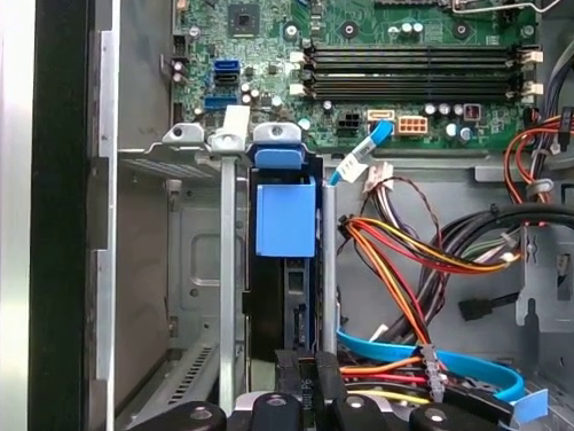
[INFO] distance camera to the disk at (285, 261): 168 mm.
[INFO] d(the spot at (366, 26), the disk at (285, 261)): 204 mm.
[INFO] distance from camera to the spot at (476, 194): 313 mm.
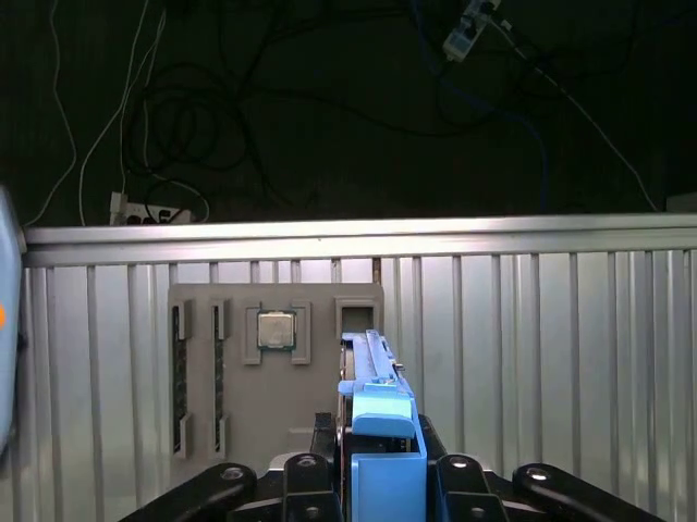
[INFO] distance camera to the disk at (383, 419): 124 mm.
[INFO] d(the spot at (379, 150), the grey fixture tray at (218, 314)): 966 mm.
[INFO] distance from camera to the spot at (322, 337): 413 mm.
